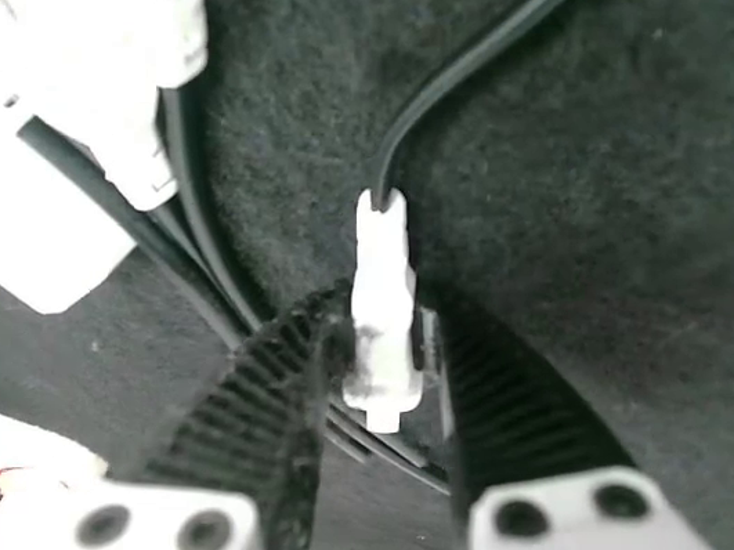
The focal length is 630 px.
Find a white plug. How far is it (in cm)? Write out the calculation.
Location: (382, 293)
Edges: (351, 311), (413, 311)
Span in the image = 413 - 351 = 62 px
Physical span ~ 1.1 cm
Distance from the camera = focal length * physical span / span in the image = 630 * 1.1 / 62 = 11.2 cm
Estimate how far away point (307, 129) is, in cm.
10.1
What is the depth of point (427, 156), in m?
0.099
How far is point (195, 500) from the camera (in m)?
0.078
